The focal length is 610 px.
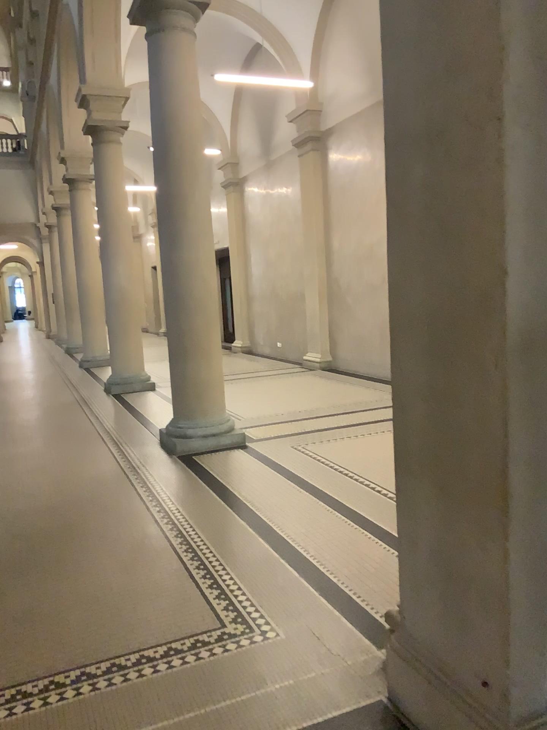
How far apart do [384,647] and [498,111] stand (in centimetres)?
206

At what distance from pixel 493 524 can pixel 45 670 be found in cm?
196

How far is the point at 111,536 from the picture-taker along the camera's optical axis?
3.90 metres

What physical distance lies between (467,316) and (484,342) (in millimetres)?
99

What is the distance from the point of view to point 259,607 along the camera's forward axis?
2.93m

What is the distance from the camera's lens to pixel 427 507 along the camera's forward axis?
6.51ft

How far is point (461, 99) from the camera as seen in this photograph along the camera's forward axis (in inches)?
64.7

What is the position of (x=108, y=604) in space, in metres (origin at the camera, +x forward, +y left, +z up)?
(3.04, 0.82, -1.24)

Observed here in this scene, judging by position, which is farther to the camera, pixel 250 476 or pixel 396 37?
pixel 250 476

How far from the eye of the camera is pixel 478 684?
5.96 ft

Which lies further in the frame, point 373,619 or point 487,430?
point 373,619

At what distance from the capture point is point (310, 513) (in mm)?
4066

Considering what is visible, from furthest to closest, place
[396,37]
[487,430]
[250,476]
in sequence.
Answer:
[250,476] → [396,37] → [487,430]

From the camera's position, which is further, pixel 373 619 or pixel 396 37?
pixel 373 619

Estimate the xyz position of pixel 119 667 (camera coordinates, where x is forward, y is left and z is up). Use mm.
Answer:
(2510, 632, -1284)

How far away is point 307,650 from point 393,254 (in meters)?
1.69

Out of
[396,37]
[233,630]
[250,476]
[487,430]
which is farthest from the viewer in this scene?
[250,476]

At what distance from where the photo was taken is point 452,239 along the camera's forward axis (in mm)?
1743

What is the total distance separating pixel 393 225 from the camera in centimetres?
200

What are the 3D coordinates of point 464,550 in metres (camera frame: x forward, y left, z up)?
(1.81, -0.57, -0.58)

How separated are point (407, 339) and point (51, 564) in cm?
265

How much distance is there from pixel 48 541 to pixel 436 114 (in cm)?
341

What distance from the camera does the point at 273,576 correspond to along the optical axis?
128 inches
